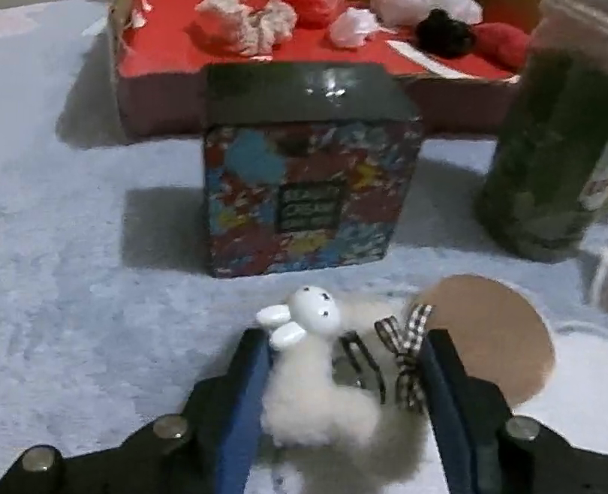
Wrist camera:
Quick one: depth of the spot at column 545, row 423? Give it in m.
Approximately 0.131 m.
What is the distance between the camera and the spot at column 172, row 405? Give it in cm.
The depth is 12.8 cm.
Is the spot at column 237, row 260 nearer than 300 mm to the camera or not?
Yes
